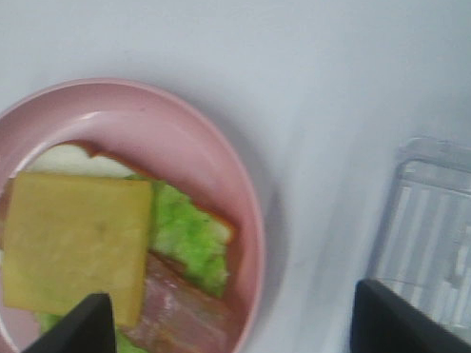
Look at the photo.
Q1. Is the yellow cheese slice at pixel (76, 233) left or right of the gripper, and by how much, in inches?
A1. Left 3.2in.

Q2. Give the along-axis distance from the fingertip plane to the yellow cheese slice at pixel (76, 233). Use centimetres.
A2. 14.6cm.

